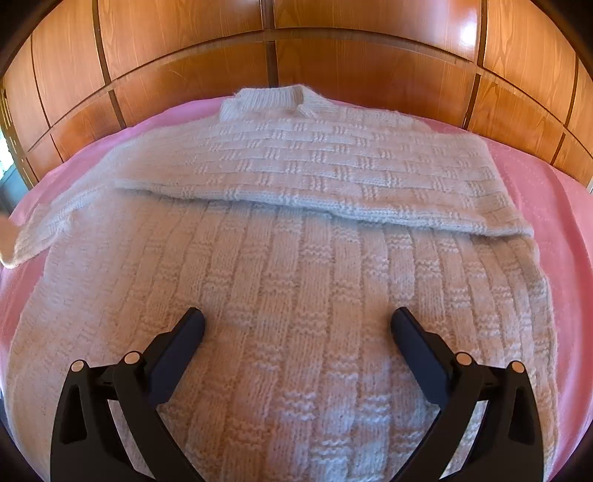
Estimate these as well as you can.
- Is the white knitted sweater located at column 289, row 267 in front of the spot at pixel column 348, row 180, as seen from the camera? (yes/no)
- yes
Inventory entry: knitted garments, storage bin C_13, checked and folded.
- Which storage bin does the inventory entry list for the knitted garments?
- The entry lists storage bin C_13.
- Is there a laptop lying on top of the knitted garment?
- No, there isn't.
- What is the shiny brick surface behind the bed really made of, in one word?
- Wood
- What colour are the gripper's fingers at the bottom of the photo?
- Black
